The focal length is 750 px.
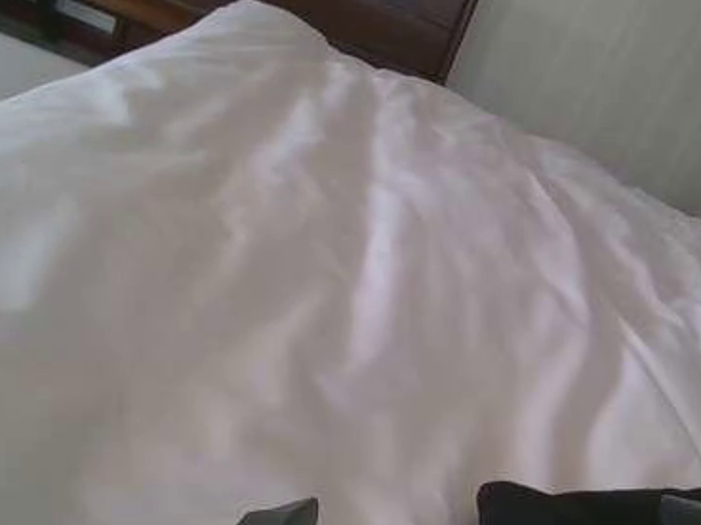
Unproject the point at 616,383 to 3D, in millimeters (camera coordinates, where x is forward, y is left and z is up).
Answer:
(476, -175, -79)

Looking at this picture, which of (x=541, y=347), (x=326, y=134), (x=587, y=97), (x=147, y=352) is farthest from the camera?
(x=587, y=97)

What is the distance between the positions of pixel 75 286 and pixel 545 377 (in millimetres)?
274

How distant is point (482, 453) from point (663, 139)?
337.5 centimetres

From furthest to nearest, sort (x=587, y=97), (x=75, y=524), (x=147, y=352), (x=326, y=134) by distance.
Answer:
(x=587, y=97), (x=326, y=134), (x=147, y=352), (x=75, y=524)

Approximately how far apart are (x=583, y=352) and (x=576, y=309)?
72 mm

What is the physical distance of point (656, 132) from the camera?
11.060ft

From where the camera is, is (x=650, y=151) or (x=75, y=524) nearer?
(x=75, y=524)

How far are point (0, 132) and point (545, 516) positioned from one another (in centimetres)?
34.8

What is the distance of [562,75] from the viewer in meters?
3.31

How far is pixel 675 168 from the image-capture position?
11.229 feet

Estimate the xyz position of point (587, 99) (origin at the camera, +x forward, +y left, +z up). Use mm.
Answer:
(3336, -1055, 727)

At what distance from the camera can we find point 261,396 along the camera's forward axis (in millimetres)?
332

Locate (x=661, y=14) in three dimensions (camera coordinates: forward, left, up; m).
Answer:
(3.194, -1.331, 1.067)

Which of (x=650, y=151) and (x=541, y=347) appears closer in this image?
(x=541, y=347)

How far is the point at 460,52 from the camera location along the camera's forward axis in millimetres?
3294

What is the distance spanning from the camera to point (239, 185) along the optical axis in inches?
21.01

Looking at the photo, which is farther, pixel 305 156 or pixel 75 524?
pixel 305 156

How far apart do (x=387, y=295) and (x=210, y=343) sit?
15.2cm

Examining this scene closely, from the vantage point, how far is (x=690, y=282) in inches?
32.92

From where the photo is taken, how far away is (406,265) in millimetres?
526

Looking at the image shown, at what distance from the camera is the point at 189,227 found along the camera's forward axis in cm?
43.6

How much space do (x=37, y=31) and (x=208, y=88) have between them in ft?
9.18
